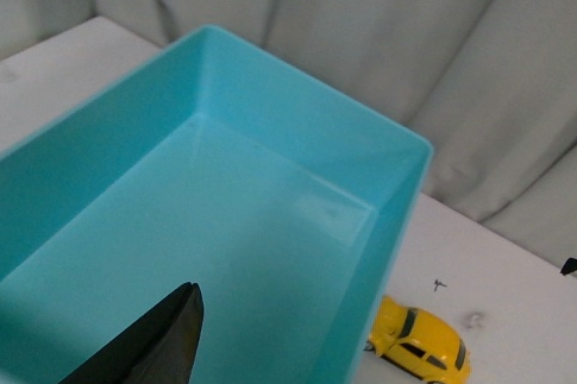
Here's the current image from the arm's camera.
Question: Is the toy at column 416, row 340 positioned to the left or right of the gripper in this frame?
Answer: right

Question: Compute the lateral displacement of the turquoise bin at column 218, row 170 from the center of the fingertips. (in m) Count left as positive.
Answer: +0.132

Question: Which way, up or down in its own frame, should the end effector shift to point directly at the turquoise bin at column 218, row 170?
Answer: down

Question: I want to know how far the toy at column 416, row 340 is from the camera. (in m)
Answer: 0.376

